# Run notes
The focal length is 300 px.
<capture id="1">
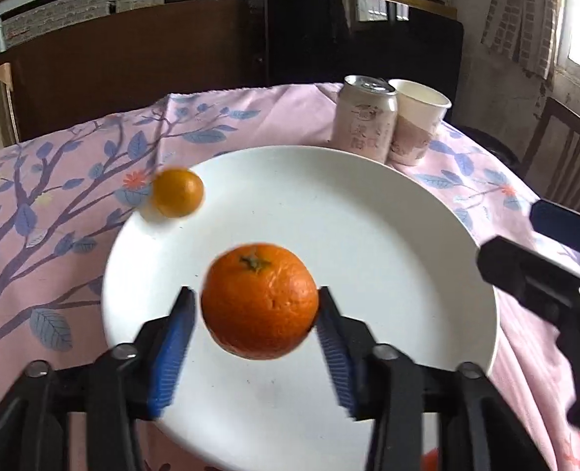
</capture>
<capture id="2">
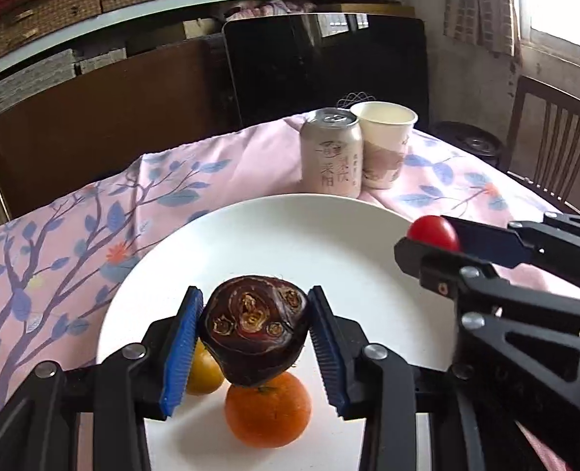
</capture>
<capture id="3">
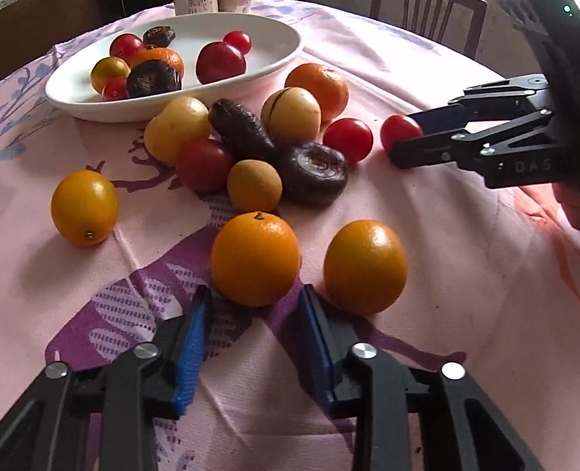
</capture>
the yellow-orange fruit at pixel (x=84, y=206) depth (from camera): 115mm
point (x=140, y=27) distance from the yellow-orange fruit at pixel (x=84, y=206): 318mm
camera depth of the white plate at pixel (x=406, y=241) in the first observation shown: 234mm
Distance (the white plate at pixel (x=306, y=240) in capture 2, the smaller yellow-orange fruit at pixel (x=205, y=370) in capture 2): 145mm
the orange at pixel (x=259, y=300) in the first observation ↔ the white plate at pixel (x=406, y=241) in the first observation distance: 176mm
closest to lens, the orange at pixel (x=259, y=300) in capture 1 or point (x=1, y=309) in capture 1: The orange at pixel (x=259, y=300) in capture 1
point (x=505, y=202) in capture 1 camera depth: 282mm
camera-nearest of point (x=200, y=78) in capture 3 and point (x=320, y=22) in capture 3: Point (x=200, y=78) in capture 3
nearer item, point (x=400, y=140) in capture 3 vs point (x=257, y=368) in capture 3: Point (x=257, y=368) in capture 3
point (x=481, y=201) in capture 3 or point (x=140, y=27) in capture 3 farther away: Point (x=140, y=27) in capture 3
